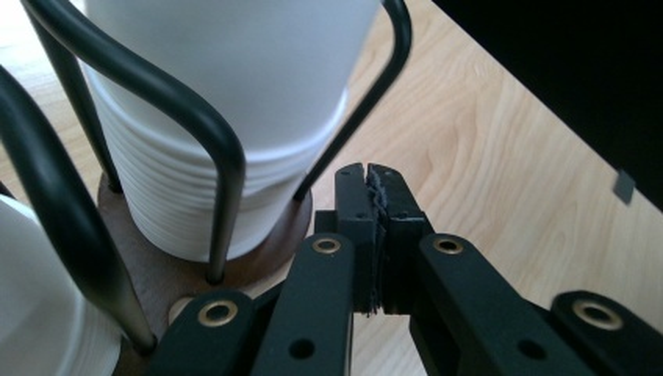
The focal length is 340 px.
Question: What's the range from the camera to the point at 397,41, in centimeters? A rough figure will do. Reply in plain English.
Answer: The point at 397,41 sits 11 centimeters from the camera.

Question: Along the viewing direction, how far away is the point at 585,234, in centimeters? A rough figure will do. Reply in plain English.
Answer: From where the picture was taken, the point at 585,234 is about 30 centimeters away.

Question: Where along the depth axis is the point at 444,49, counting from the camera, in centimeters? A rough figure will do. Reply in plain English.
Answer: The point at 444,49 is at a depth of 36 centimeters.

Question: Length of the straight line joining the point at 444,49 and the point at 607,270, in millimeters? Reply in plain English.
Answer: The vector from the point at 444,49 to the point at 607,270 has a length of 256 millimeters.

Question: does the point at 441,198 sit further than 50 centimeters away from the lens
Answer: no

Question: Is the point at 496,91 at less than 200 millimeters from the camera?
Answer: no

